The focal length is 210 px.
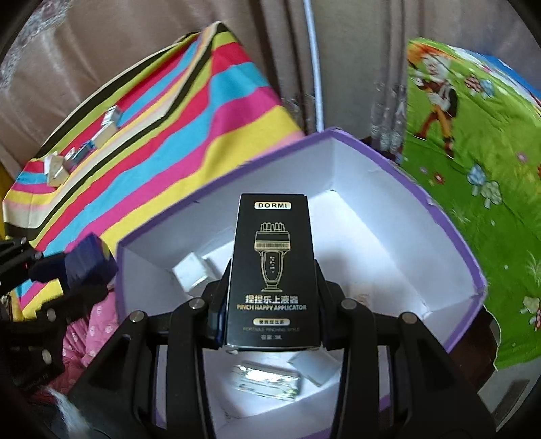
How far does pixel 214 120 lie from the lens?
0.232m

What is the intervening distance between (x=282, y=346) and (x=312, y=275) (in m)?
0.031

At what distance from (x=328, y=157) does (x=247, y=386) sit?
299mm

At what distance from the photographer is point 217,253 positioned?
0.923 feet

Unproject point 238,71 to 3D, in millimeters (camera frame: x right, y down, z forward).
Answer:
(-48, -204, 248)

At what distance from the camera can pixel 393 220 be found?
207mm

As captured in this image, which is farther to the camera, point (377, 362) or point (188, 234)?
point (188, 234)

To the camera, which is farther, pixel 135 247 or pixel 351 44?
pixel 351 44

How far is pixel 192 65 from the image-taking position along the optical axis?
0.350m

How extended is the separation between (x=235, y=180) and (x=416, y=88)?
0.417 m

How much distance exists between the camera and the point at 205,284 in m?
0.240

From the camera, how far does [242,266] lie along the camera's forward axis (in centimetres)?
8.3

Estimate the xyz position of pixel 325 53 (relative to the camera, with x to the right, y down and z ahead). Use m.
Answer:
(0.180, -0.528, 0.528)

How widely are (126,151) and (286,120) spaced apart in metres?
0.319

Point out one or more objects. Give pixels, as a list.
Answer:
- blue box (86, 260)
- green cartoon-print cloth (473, 168)

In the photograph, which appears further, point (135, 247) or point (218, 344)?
point (135, 247)

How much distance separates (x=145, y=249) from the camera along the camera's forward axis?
21.4cm

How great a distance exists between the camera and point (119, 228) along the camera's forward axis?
21.5 cm
